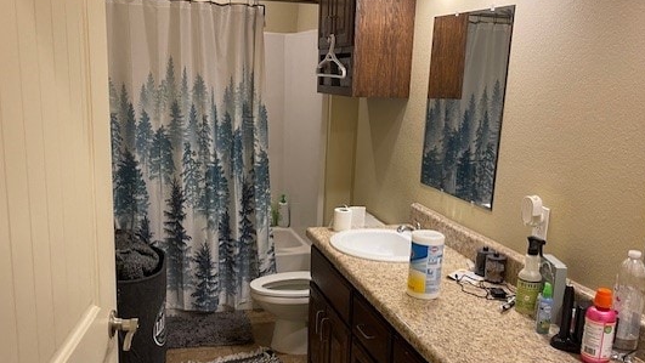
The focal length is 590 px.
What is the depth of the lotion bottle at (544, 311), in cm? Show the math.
Edges: (547, 281), (542, 334)
Actual span: about 14.7 cm
Span in pixels = sqrt((547 - 542)^2 + (334 - 281)^2) = 53 px
Depth = focal length * actual span / span in pixels = 590 * 14.7 / 53 = 163.6 cm
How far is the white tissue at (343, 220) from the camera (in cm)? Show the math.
Edges: (341, 206), (341, 231)
Actual span: about 11.1 cm
Span in pixels = 231 - 206 = 25 px
Depth = focal length * actual span / span in pixels = 590 * 11.1 / 25 = 262.0 cm
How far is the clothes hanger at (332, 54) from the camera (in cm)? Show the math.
Edges: (332, 33), (332, 79)
Actual span: about 22.6 cm
Span in pixels = 79 - 33 = 46 px
Depth = focal length * actual span / span in pixels = 590 * 22.6 / 46 = 289.9 cm
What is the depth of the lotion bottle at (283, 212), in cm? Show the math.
Edges: (284, 193), (283, 227)
Actual span: about 24.8 cm
Span in pixels = sqrt((284 - 283)^2 + (227 - 193)^2) = 34 px
Depth = focal length * actual span / span in pixels = 590 * 24.8 / 34 = 430.4 cm
